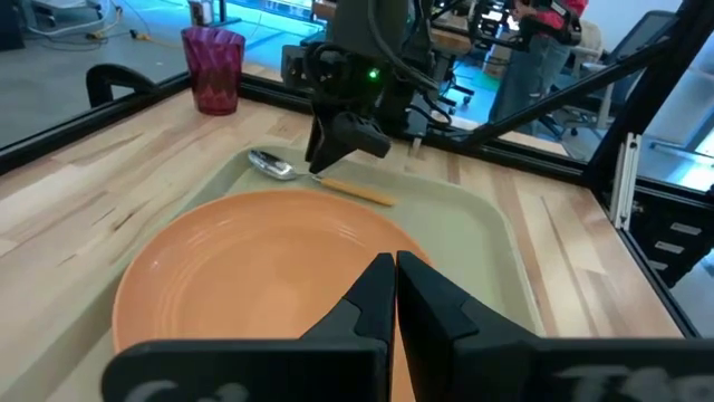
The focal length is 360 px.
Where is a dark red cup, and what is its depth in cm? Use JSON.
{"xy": [214, 46], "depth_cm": 51.2}
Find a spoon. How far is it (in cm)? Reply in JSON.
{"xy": [271, 165], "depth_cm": 45.9}
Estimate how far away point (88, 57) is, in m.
2.697
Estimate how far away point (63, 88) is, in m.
2.244
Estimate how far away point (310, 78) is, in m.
0.320
